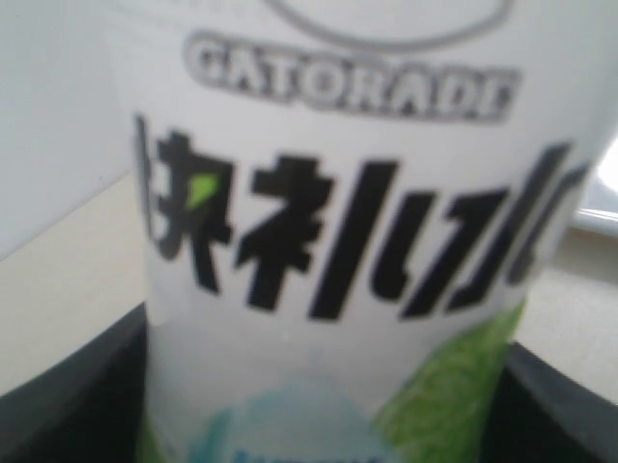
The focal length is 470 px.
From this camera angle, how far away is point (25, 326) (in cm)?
21.8

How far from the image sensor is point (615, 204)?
18.2cm

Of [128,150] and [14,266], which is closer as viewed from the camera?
[14,266]

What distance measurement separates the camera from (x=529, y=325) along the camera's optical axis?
15.0 centimetres

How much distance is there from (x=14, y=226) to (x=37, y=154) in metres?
0.04

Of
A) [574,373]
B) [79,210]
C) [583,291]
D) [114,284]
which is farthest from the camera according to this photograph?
[79,210]

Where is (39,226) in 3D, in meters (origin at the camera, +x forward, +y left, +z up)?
(0.293, 0.164, -0.010)

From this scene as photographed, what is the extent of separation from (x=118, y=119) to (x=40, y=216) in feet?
0.26

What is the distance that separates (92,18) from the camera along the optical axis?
0.29m

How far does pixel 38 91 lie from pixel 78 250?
0.10 m

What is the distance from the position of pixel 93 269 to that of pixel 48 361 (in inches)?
2.29

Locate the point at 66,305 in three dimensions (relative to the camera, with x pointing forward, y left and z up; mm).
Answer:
(223, 112, -44)

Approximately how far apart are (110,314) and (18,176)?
0.13 metres

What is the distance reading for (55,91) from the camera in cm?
28.5

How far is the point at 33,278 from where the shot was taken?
0.825 feet

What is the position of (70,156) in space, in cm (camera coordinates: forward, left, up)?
(30.1, 14.9, 3.4)

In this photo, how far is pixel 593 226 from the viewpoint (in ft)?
0.57

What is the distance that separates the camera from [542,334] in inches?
5.77

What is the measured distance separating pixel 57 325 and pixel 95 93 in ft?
0.52

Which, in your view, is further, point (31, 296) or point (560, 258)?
point (31, 296)

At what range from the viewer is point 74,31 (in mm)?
286

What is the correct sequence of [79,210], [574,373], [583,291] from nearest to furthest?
[574,373] < [583,291] < [79,210]

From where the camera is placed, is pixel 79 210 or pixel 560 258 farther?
pixel 79 210
